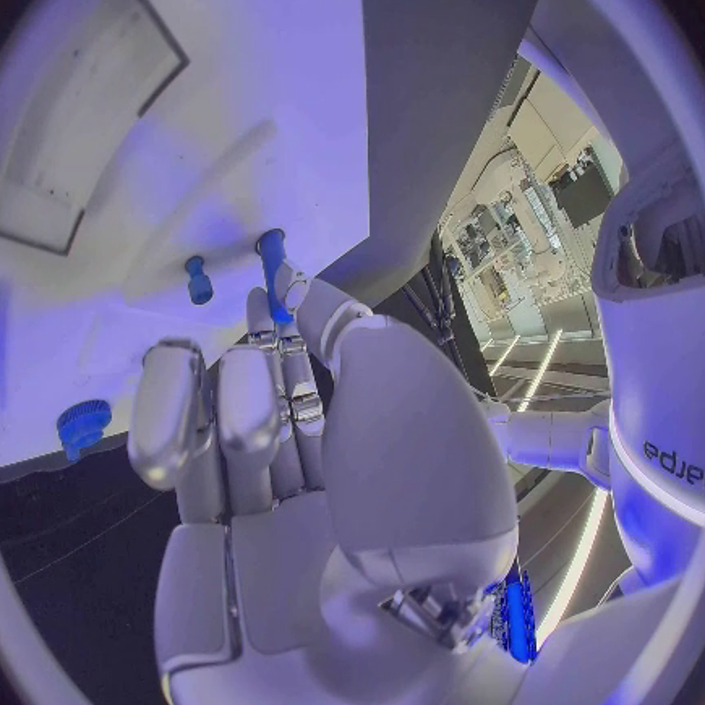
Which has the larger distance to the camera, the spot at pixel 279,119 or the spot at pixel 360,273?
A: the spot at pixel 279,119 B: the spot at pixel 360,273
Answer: B
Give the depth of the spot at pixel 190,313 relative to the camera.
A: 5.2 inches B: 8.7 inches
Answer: A
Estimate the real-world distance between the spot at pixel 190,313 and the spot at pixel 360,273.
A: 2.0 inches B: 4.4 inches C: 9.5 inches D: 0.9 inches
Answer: C
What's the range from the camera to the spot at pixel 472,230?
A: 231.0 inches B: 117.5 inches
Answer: B
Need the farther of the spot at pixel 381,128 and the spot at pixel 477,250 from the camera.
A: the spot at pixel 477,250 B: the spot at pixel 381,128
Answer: A
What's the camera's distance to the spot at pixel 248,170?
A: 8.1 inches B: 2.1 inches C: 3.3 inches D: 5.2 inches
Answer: C
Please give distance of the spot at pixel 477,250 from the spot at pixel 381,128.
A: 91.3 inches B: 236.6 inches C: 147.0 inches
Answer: C
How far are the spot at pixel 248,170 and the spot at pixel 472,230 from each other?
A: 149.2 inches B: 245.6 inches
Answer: A
